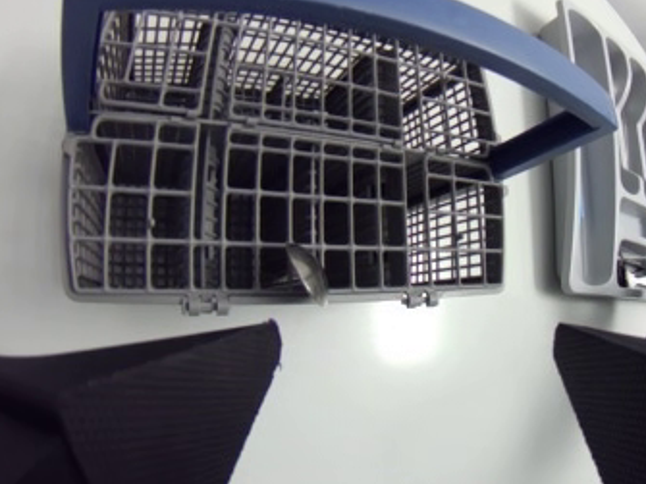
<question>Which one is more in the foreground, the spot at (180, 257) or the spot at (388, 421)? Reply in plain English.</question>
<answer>The closer one is the spot at (180, 257).</answer>
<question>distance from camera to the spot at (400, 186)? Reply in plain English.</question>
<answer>Roughly 209 millimeters.</answer>
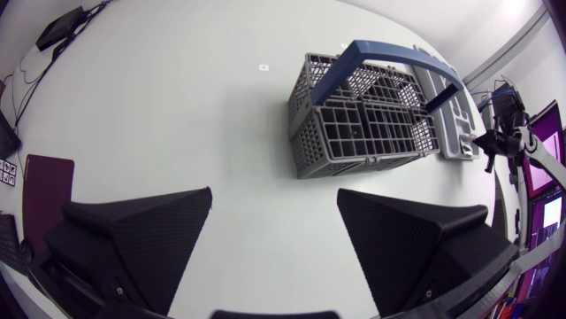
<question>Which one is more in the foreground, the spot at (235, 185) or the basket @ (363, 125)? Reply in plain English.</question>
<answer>The closer one is the basket @ (363, 125).</answer>
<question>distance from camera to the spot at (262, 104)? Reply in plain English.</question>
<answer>Roughly 344 millimeters.</answer>
